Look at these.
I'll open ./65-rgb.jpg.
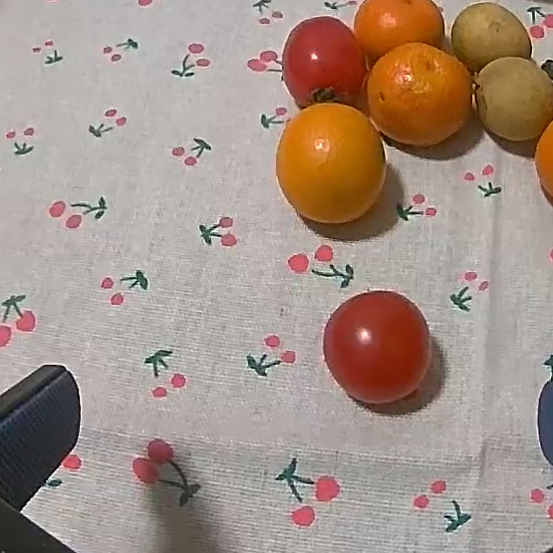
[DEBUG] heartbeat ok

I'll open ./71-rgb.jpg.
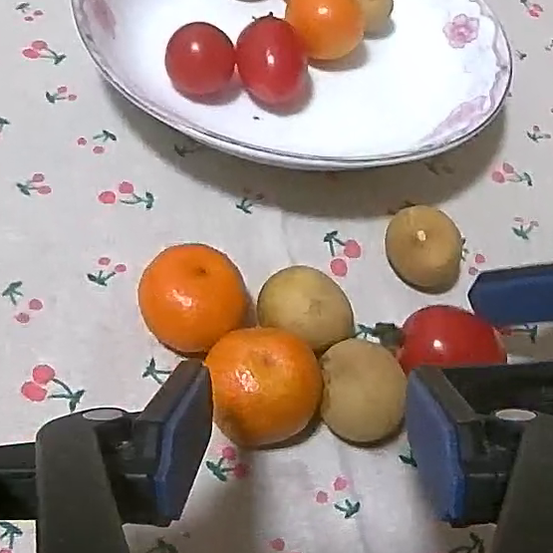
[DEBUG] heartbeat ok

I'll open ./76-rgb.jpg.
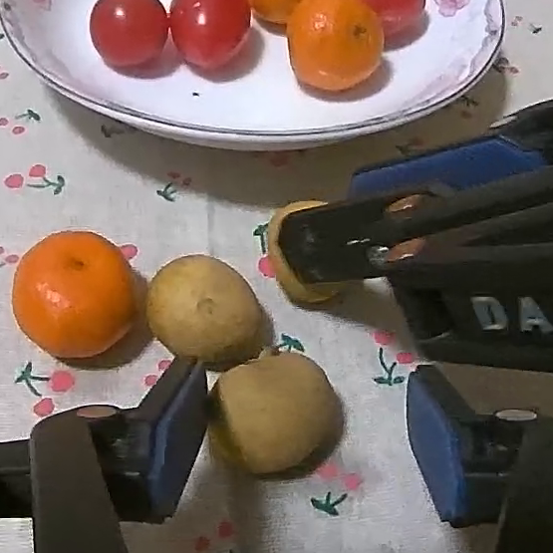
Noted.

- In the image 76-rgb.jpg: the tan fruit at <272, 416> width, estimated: 2.7 cm
